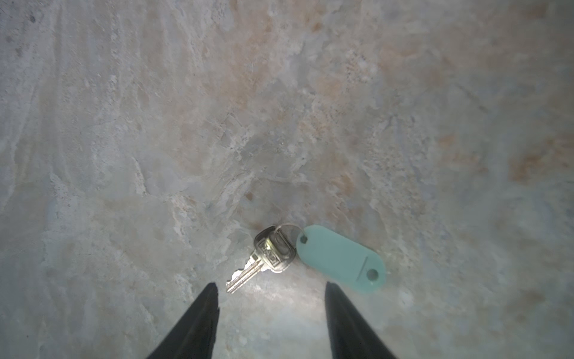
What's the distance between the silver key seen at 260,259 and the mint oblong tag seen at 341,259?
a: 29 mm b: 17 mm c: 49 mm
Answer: c
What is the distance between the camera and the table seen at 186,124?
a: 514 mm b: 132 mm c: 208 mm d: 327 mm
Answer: b
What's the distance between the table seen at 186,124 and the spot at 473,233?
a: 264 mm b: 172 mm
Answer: b
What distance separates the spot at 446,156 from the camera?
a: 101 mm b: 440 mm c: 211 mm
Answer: a
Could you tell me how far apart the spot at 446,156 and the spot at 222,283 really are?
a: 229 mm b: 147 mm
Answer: b
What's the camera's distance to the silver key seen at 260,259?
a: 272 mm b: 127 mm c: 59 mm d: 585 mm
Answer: b
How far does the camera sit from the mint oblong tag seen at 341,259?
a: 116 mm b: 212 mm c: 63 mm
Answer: a
